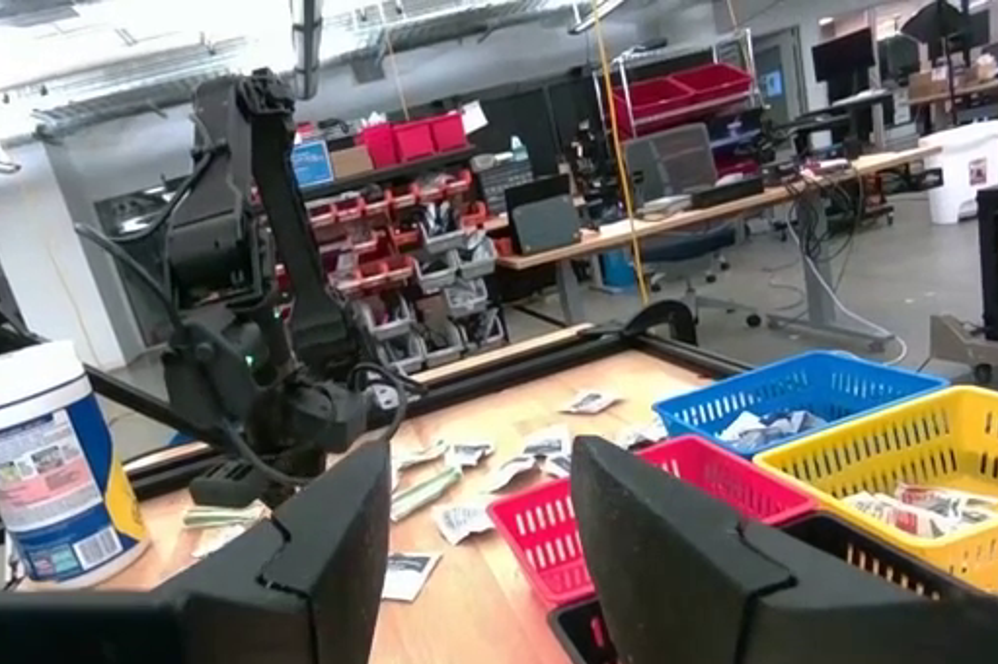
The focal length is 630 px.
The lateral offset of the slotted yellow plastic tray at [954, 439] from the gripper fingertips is 32.4 cm to the right.
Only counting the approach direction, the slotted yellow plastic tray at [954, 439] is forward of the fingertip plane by 25.1 cm.
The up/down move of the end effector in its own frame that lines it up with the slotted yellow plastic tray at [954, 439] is 13.1 cm down.
